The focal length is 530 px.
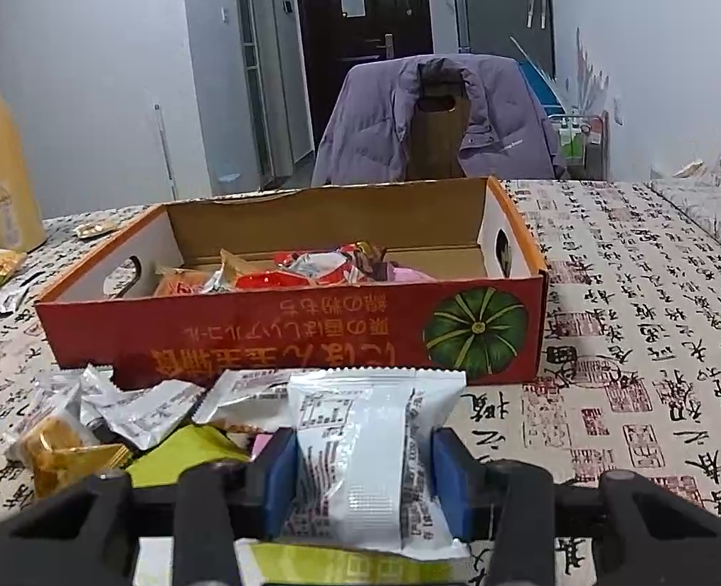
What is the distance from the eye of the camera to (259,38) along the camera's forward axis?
369.7cm

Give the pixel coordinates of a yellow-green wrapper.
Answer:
(350, 567)

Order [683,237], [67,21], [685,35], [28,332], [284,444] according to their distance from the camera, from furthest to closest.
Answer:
[67,21] > [685,35] > [683,237] > [28,332] > [284,444]

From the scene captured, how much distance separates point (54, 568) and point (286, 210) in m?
0.462

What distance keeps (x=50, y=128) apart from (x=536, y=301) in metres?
3.397

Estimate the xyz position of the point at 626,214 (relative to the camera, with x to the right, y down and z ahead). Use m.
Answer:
(0.316, -0.096, 0.570)

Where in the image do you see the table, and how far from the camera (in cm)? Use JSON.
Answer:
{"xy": [684, 370], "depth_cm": 28.9}

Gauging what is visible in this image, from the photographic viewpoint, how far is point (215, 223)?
512 millimetres

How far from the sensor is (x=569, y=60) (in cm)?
233.3

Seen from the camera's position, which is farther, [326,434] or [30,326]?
[30,326]

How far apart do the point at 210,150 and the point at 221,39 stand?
29.85 inches

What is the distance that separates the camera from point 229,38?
305.4 centimetres

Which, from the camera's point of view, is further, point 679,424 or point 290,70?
point 290,70

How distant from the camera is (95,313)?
30.4cm

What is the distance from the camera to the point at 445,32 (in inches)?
168.03

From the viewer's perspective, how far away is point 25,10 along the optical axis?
2.463 metres

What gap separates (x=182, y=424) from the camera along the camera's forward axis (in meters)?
0.265

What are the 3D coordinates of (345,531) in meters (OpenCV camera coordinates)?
(-0.003, 0.052, 0.109)

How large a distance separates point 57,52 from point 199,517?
3.426m
